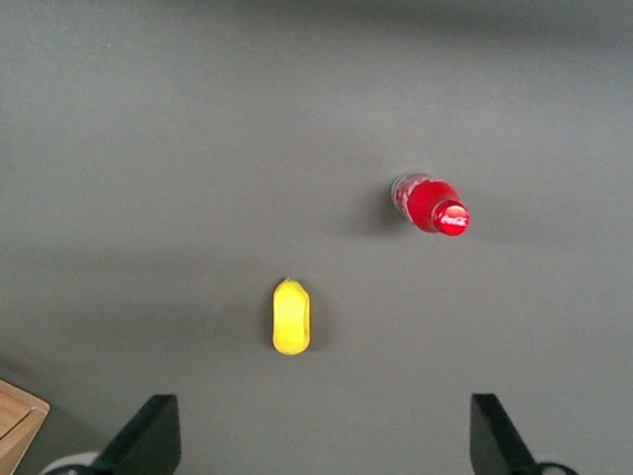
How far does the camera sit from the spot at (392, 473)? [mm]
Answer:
675 millimetres
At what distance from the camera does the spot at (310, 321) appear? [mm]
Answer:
611 millimetres
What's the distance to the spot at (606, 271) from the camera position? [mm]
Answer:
613 millimetres
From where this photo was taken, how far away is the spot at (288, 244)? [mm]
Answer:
605 millimetres
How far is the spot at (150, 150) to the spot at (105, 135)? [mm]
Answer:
50 millimetres
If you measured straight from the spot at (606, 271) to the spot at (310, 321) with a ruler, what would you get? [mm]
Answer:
372 millimetres
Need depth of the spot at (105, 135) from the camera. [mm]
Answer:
579 millimetres
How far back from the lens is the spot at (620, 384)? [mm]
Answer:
652 millimetres
